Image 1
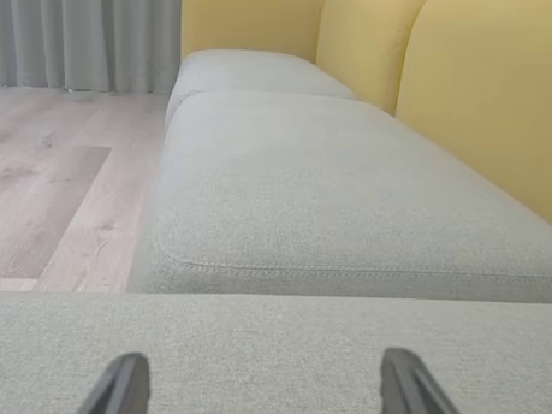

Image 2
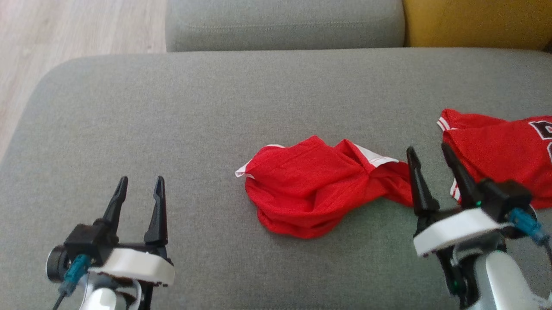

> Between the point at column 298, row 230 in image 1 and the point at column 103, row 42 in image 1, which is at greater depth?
The point at column 103, row 42 in image 1.
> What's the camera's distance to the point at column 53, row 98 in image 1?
3.42 m.
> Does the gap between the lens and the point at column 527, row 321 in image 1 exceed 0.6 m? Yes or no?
No.
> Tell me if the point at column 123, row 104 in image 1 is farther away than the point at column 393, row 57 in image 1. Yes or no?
Yes.
